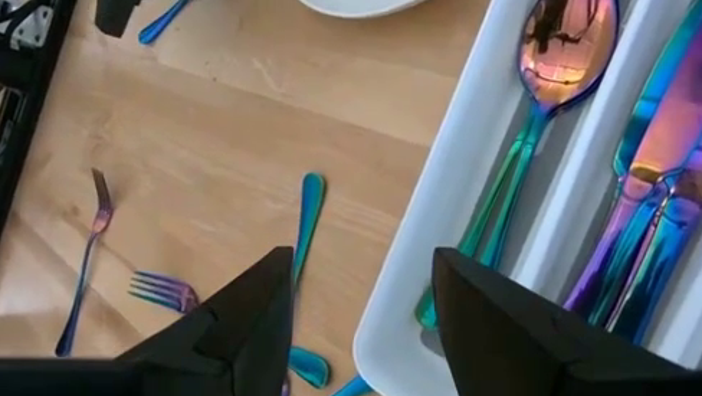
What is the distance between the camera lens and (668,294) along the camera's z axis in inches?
8.62

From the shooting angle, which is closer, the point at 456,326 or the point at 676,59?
the point at 456,326

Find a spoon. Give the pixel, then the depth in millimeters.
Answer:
(545, 55), 239 millimeters

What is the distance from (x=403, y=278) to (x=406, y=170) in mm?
77

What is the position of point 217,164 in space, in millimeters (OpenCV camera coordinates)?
(-114, -28, 389)

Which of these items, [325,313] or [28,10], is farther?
[28,10]

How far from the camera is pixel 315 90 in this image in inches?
13.54

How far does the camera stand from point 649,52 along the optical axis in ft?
0.72

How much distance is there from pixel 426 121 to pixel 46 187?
0.48 metres

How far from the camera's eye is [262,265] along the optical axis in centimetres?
9.1

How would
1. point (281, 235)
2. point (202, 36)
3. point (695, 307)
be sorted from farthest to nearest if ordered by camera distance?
point (202, 36) > point (281, 235) > point (695, 307)

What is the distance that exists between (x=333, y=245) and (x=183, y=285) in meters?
0.15

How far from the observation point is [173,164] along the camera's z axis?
419mm

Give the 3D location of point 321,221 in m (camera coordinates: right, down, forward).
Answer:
(-0.021, 0.016, 0.328)

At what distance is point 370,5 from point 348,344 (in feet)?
0.73

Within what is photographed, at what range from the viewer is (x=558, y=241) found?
0.23 m

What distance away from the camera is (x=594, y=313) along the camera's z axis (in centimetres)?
22.9

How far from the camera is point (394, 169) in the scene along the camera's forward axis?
303 millimetres
